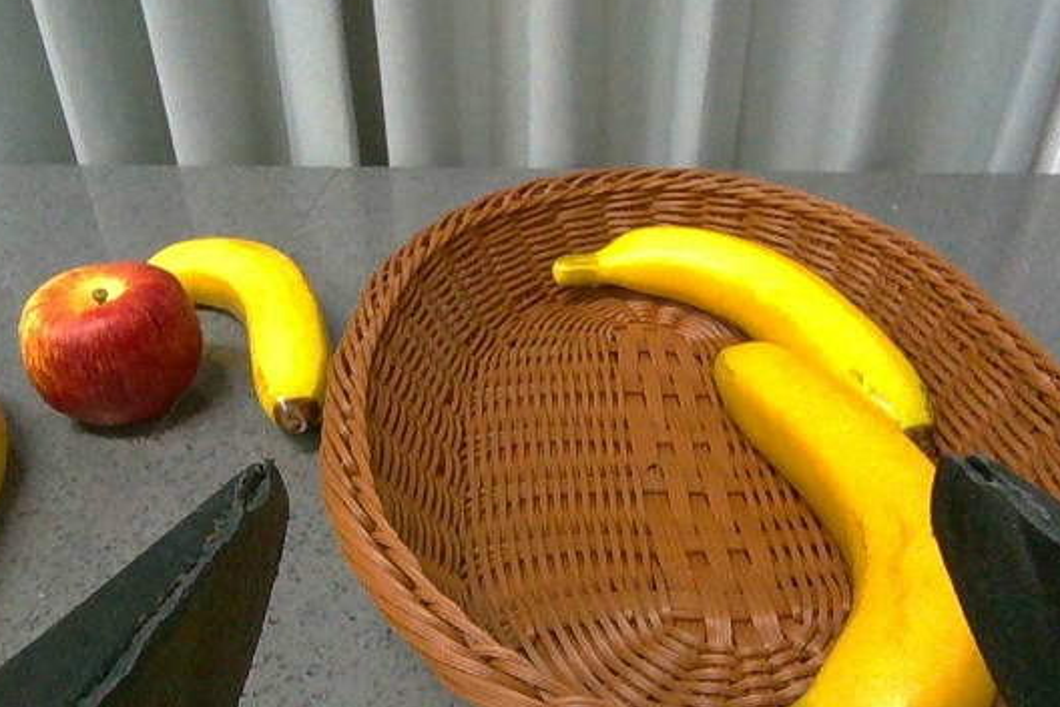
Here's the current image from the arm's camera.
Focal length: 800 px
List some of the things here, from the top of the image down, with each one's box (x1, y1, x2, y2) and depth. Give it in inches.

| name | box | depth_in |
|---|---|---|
| yellow banana | [552, 225, 932, 438] | 14.8 |
| yellow banana | [149, 237, 329, 434] | 15.7 |
| red apple | [18, 261, 203, 426] | 12.9 |

